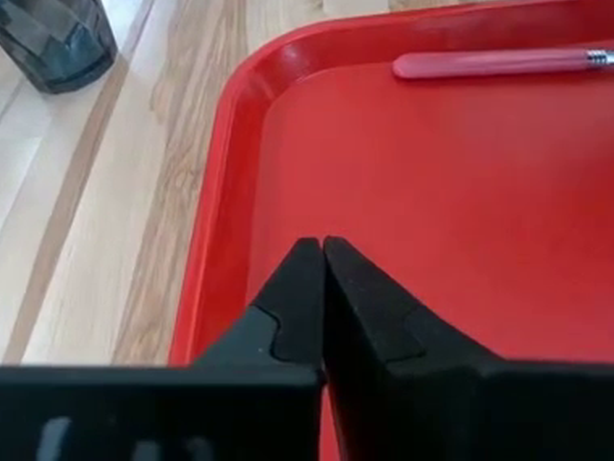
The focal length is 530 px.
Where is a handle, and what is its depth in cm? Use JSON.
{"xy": [487, 63], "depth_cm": 28.1}
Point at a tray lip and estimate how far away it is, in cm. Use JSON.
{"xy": [214, 180], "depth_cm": 24.2}
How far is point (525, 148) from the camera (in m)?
0.248
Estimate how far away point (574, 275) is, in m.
0.204
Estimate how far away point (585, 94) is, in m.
0.261
